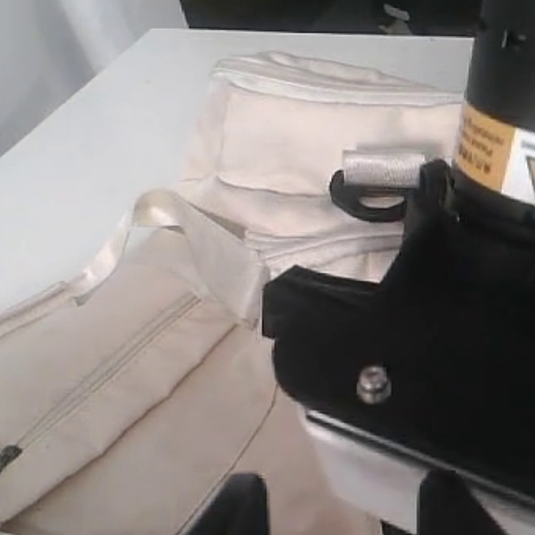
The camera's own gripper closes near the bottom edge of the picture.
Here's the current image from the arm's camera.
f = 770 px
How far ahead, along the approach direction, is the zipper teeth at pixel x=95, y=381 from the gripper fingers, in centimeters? 33.6 centimeters
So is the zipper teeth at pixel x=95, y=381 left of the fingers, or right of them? left
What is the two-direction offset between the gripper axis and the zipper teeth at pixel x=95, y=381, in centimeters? 14.5 centimeters left, then 13.0 centimeters down
